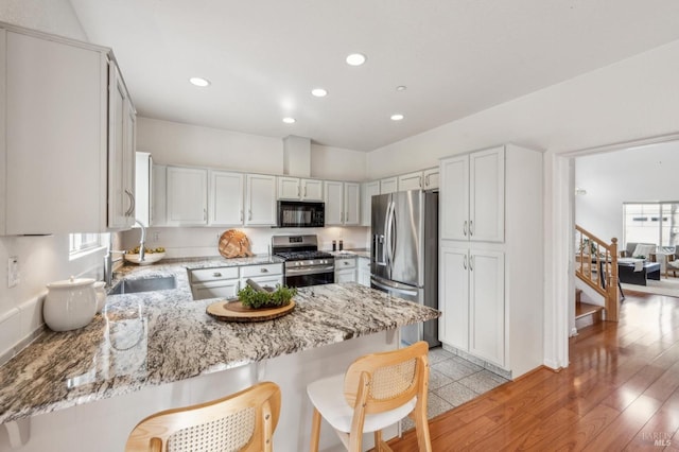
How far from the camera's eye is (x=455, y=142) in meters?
3.70

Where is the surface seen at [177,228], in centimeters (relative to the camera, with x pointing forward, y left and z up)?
(385, 217, -4)

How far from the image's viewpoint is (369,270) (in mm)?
4215

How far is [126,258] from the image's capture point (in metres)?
3.20

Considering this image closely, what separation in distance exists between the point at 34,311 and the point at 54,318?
0.08m

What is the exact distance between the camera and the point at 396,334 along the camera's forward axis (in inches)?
72.1

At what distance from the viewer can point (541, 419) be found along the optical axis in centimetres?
213

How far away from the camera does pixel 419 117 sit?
3590 millimetres

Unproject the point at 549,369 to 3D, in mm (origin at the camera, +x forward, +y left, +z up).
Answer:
(2840, -2072, -1422)

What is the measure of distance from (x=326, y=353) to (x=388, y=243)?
2.22 metres

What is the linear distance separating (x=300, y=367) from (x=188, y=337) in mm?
606

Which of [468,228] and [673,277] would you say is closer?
[468,228]

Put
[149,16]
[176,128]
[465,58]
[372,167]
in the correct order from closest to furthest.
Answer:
[149,16] → [465,58] → [176,128] → [372,167]

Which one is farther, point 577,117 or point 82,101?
point 577,117

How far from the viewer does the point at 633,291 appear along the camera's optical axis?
6188 millimetres

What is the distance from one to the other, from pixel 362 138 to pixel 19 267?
4.01 m

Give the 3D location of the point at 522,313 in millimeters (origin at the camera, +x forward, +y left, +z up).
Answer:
(2727, -1738, -831)

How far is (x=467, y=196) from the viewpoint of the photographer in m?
2.98

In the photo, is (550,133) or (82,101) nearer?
(82,101)

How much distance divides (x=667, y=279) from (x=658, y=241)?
4.17 ft

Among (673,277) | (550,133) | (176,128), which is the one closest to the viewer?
(550,133)

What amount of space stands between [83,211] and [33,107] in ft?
1.35

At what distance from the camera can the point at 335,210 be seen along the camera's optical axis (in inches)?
183
